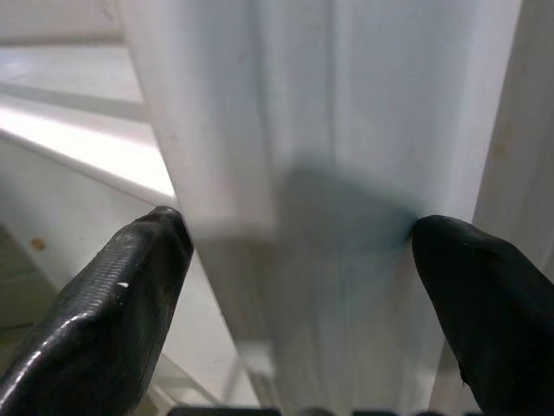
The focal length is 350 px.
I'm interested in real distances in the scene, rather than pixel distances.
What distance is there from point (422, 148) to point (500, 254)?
0.099ft

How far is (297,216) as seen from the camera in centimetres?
8.7

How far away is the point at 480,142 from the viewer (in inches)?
3.78

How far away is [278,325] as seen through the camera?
11.2 cm

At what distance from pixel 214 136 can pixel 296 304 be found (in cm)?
5.7

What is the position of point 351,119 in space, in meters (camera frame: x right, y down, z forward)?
(0.016, -0.020, 0.079)

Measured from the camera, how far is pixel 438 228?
3.38 inches

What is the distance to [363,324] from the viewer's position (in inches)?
4.65

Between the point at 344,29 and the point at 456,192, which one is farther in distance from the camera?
the point at 456,192

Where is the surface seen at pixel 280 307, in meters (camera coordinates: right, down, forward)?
(0.000, 0.030, 0.106)

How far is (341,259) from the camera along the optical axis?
0.099 meters

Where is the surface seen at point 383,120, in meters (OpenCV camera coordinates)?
(0.024, -0.020, 0.080)

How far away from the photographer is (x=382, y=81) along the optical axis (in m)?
0.076

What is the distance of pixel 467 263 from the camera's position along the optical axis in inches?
2.98

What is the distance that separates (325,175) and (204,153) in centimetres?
2.8

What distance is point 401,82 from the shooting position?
76mm
